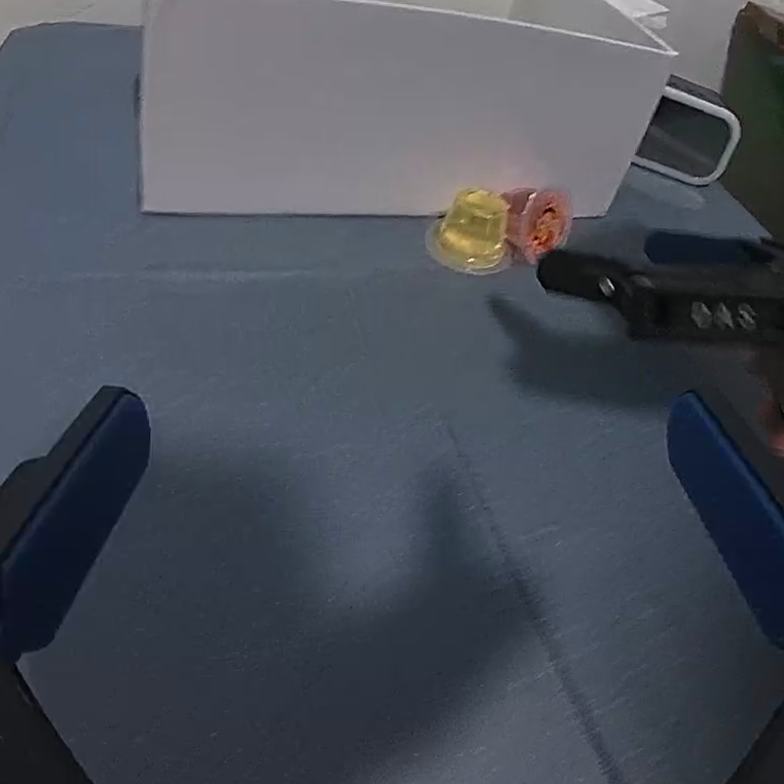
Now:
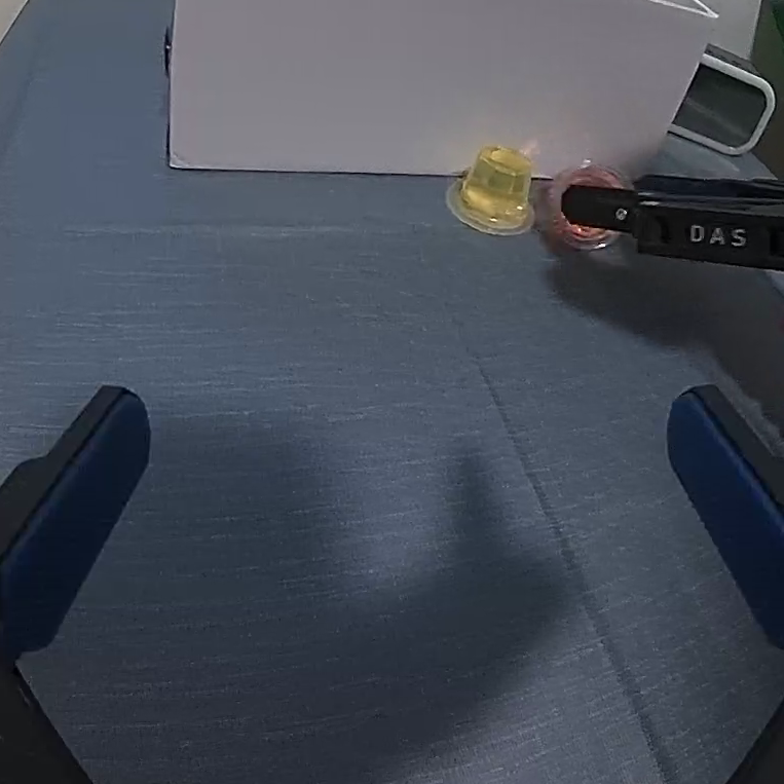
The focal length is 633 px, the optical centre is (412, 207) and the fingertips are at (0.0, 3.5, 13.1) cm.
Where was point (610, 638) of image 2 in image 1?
[562, 663]
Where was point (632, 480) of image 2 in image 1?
[587, 513]
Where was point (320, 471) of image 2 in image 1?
[295, 499]
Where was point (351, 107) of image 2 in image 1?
[320, 153]
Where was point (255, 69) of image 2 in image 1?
[222, 118]
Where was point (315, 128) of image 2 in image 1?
[285, 174]
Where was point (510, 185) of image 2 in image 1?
[487, 226]
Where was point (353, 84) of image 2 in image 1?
[321, 132]
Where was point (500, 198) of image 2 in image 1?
[478, 238]
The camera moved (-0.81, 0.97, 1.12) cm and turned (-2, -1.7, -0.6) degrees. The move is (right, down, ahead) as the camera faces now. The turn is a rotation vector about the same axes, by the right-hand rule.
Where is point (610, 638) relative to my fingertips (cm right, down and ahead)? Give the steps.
Same point in image 1: (562, 663)
Lens distortion: too large to triangulate
Depth by eye ≈ 16.0 cm
Right of the camera ≈ 6.3 cm
Down from the camera ≈ 13.7 cm
Offset = (right, down, depth) - fingertips = (6.3, 13.7, 16.0) - (0.0, 3.5, 13.1) = (6.3, 10.2, 2.9) cm
Between the fingers? no
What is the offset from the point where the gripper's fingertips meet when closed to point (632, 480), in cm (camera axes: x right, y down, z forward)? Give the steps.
Same point in image 1: (587, 513)
Lens distortion: too large to triangulate
Depth by eye ≈ 21.3 cm
Right of the camera ≈ 8.3 cm
Down from the camera ≈ 10.3 cm
Offset = (right, down, depth) - fingertips = (8.3, 10.3, 21.3) - (0.0, 3.5, 13.1) = (8.3, 6.8, 8.2) cm
Between the fingers? no
